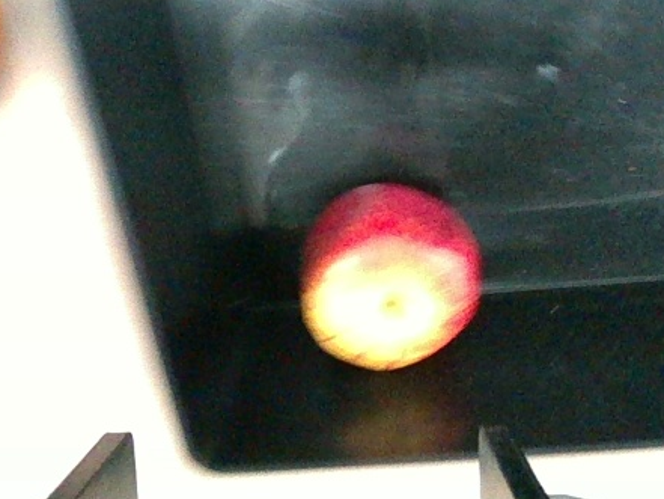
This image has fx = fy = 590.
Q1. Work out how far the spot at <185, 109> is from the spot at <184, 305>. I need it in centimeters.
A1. 7.9 cm

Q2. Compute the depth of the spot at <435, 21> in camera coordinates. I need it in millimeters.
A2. 235 mm

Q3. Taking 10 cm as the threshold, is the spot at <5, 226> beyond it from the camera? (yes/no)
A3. Yes

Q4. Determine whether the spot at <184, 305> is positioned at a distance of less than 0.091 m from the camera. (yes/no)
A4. No

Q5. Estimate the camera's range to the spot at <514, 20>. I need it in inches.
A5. 9.2 in

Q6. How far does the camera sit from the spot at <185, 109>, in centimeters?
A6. 23.6 cm

